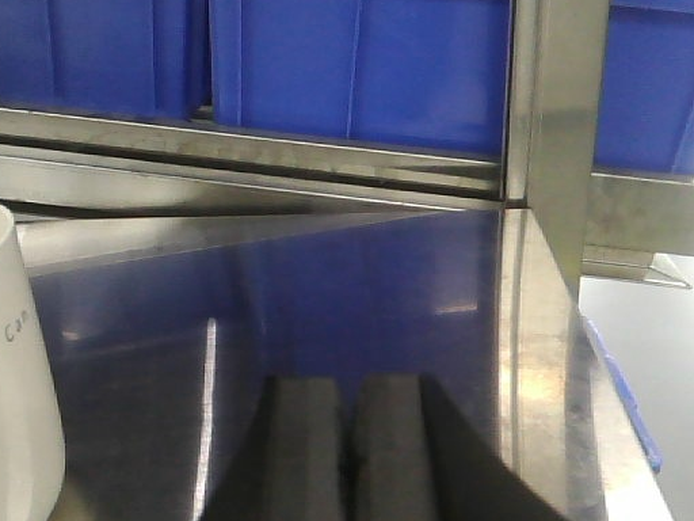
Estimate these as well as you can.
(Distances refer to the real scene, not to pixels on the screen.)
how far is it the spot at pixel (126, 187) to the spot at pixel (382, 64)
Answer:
Estimated: 23.3 cm.
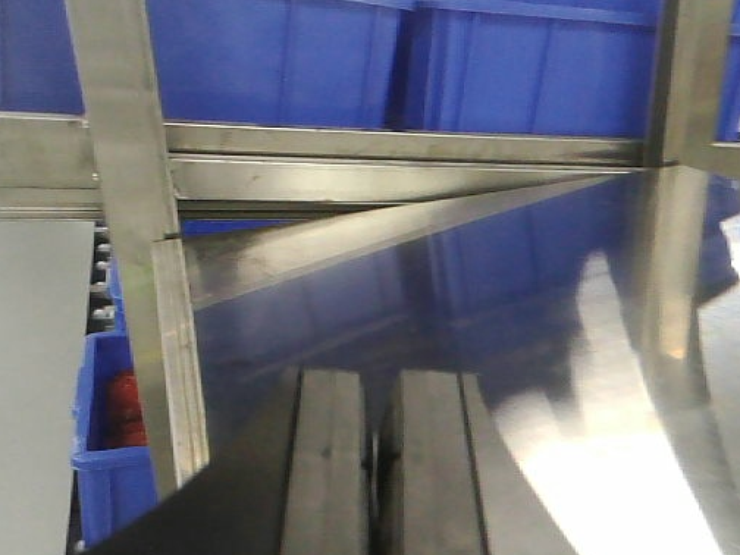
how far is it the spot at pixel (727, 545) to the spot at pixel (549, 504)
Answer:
Estimated: 6.8 cm.
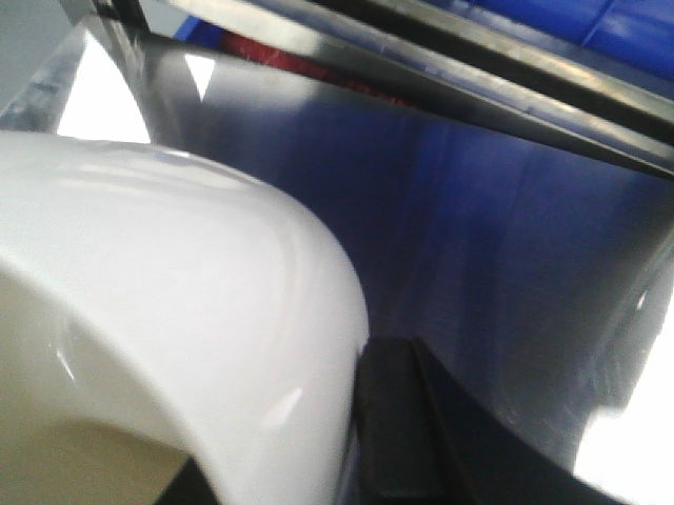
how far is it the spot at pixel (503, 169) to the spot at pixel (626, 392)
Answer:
Estimated: 18.1 cm.
